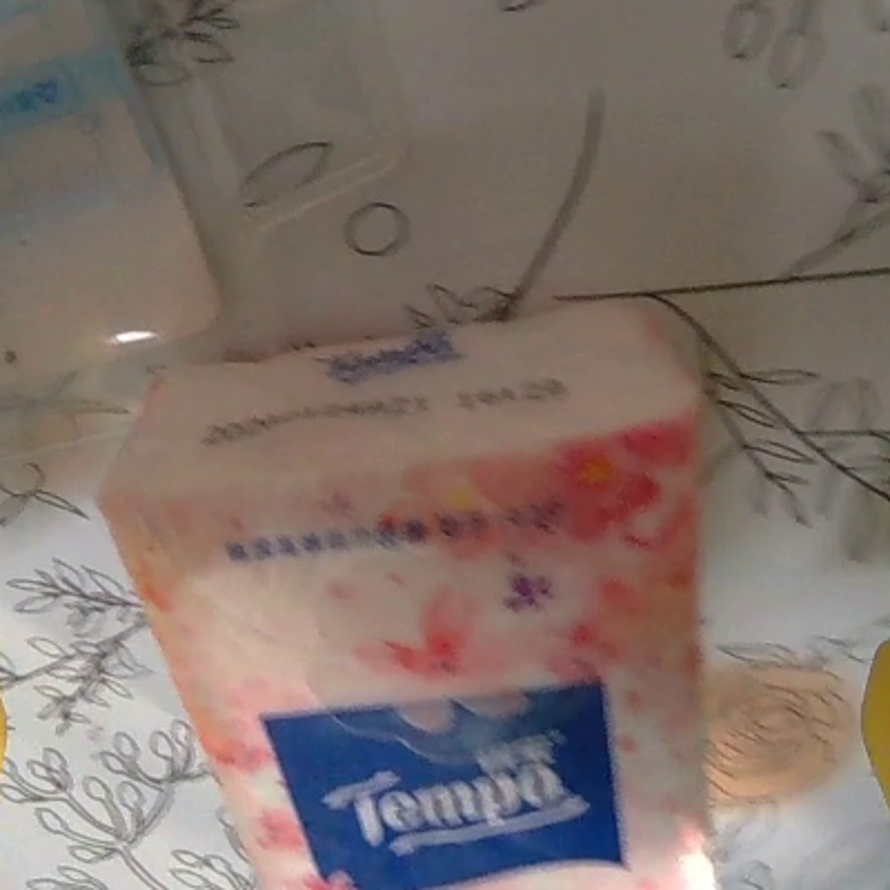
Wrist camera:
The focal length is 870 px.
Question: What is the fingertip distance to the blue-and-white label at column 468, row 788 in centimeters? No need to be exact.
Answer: 1 cm

